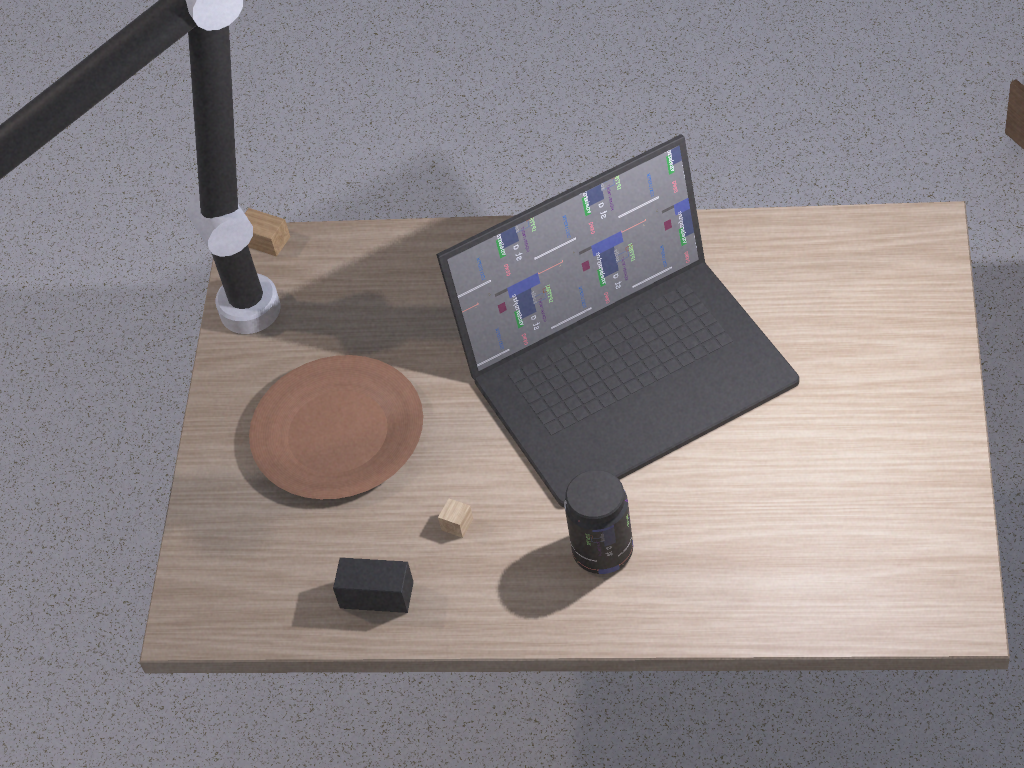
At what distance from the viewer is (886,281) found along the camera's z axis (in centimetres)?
266.0

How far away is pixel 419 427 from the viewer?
258.4 centimetres

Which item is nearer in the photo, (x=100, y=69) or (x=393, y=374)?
(x=100, y=69)

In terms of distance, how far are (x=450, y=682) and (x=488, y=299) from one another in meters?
0.822

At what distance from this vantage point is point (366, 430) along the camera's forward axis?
8.550 ft

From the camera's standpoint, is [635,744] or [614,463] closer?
[614,463]

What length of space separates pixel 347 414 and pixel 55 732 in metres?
0.892

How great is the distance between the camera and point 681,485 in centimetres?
251.0

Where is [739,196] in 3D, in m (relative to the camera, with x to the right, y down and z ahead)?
(0.401, -0.330, 3.670)

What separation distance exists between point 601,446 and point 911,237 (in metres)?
0.511

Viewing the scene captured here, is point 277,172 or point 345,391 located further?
point 277,172

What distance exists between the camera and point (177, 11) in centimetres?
231.6

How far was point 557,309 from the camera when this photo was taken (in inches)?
103.24

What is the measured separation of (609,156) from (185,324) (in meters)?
0.816

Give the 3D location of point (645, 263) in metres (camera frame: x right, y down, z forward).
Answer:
(0.170, -0.153, 2.647)

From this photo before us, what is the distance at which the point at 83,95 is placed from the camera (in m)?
2.325

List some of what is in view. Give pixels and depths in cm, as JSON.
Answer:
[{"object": "jar", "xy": [598, 522], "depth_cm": 235.8}, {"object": "plate", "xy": [336, 427], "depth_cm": 261.4}]

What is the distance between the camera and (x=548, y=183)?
3.739 m
